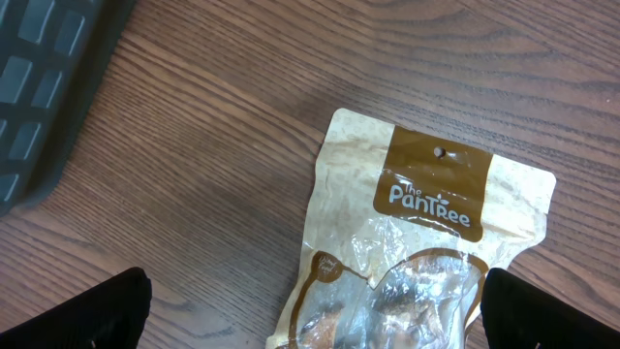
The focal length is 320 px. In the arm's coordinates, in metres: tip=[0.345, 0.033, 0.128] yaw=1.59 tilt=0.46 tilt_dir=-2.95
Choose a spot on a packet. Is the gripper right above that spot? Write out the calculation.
Packet: at (429, 208)
Where the gripper would land: (324, 224)
Error right in the image ≈ 0.067 m
Error up in the image ≈ 0.014 m
Image right, in the arm's axes = (cos(yaw), sin(yaw)) = (cos(1.59), sin(1.59)) = (-0.019, 1.000)
Image up, in the arm's axes = (-sin(yaw), cos(yaw)) = (-1.000, -0.019)
Move = error right * image right + error up * image up = 0.067 * (-0.019, 1.000) + 0.014 * (-1.000, -0.019) = (-0.015, 0.067) m
New position = tip + move = (0.345, 0.033) + (-0.015, 0.067) = (0.330, 0.100) m
Distance to move = sqrt((-0.015)^2 + 0.067^2) = 0.069 m
Lined up (within 0.02 m)? 0.069 >= 0.02, so no
